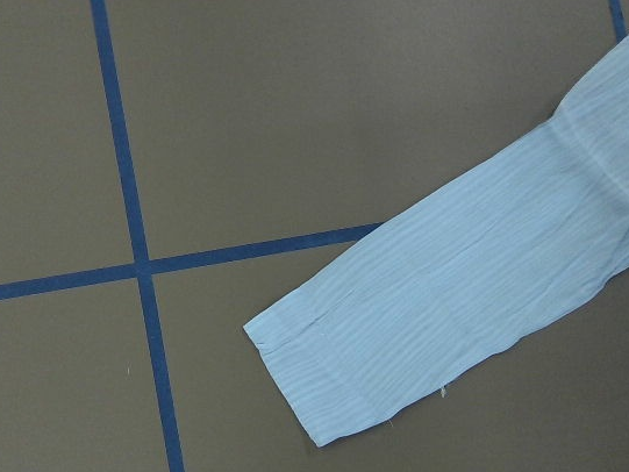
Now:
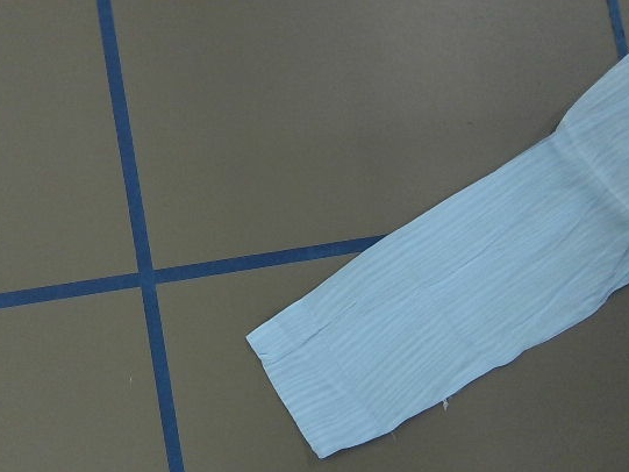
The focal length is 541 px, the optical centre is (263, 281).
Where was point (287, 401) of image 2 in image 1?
[285, 390]
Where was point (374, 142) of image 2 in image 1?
[371, 129]
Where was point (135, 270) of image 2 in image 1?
[131, 260]
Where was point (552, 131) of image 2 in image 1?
[550, 116]
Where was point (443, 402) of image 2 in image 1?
[441, 390]
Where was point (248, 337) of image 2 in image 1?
[245, 327]
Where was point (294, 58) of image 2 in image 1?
[289, 45]
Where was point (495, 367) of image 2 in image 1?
[493, 355]
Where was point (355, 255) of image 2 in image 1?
[351, 243]
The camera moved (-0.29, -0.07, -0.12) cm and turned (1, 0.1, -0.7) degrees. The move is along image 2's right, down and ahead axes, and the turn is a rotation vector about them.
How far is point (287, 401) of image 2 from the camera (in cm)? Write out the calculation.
Match in image 1: (285, 390)
Lens distortion: small
Without the rotation = (285, 390) rotated by (-1, -0.1, 0.7) degrees = (283, 400)
Shift in x = 283 - 287 = -4 px, too small to triangulate
Depth by eye ≈ 37.7 cm
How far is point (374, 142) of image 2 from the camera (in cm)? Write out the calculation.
Match in image 1: (371, 129)
Lens distortion: small
Without the rotation = (371, 129) rotated by (-1, -0.1, 0.7) degrees = (371, 141)
Shift in x = 371 - 374 = -3 px, too small to triangulate
Depth by eye ≈ 39.9 cm
